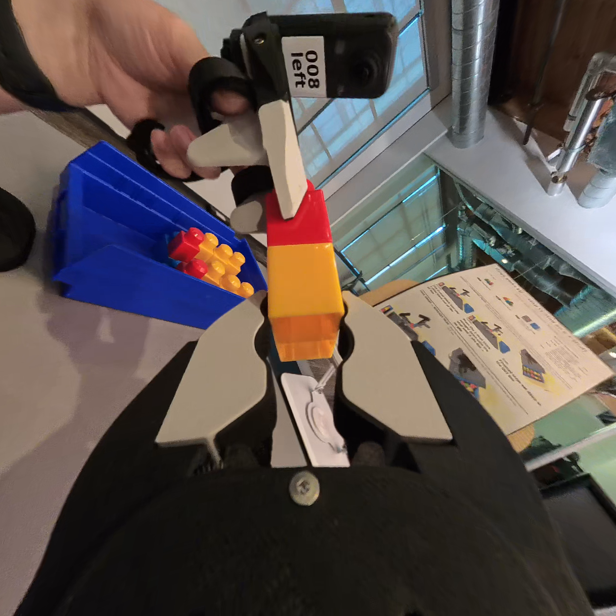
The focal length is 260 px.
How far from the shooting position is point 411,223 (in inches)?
193.30

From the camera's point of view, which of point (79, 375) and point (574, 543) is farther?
point (574, 543)

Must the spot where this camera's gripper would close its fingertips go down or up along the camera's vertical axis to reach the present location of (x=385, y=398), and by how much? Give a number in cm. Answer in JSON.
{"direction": "down", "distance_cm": 3.2}

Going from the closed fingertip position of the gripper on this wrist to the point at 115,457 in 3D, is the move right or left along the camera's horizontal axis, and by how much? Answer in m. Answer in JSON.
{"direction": "left", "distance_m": 0.043}

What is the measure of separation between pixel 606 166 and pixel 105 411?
304.1 cm

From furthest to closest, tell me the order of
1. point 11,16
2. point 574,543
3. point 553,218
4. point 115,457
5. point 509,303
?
point 553,218, point 574,543, point 509,303, point 11,16, point 115,457

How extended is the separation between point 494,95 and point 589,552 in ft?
13.352

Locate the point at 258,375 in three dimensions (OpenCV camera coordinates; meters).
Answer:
(-0.015, 0.021, 0.080)

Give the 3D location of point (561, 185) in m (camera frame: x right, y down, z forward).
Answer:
(2.212, -1.072, 2.257)

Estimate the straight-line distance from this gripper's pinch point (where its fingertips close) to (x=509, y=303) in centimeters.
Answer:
55.2

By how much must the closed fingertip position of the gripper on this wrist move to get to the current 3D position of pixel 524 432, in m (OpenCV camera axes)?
(0.322, 0.191, 0.237)

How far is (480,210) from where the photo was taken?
11.528 feet

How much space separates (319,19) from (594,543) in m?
1.070

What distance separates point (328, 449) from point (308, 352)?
466 millimetres

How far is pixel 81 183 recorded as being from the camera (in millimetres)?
342

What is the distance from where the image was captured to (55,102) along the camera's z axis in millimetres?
175

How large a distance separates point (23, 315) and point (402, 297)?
0.540 m

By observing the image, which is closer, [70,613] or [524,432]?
[70,613]

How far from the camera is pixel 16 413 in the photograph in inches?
7.93

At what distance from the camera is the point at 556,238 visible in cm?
228.0

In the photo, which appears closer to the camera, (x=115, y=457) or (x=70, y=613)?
(x=70, y=613)

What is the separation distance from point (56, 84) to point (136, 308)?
231 millimetres

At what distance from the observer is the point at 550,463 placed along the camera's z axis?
10.838ft

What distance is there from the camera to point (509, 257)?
3811 millimetres

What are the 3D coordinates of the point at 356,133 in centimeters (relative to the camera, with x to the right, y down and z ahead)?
(58.1, -209.3, 310.8)

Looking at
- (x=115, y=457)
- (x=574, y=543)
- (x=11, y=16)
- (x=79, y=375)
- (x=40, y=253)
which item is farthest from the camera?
(x=574, y=543)

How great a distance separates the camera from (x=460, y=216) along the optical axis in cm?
417.2
